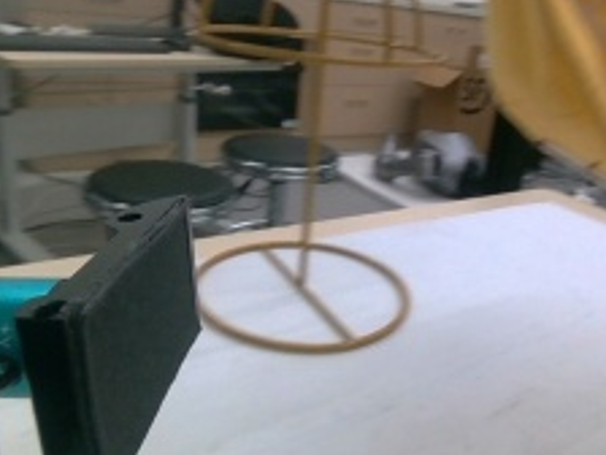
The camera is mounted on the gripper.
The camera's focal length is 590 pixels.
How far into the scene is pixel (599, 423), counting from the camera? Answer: Approx. 0.320 meters.
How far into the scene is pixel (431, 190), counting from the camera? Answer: Approx. 2.641 meters.
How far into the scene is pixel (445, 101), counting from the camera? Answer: Approx. 3.039 meters.
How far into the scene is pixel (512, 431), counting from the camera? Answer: Approx. 0.312 meters.
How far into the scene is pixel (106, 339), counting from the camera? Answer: Approx. 0.074 meters.
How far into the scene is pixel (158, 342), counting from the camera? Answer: Approx. 0.087 meters.
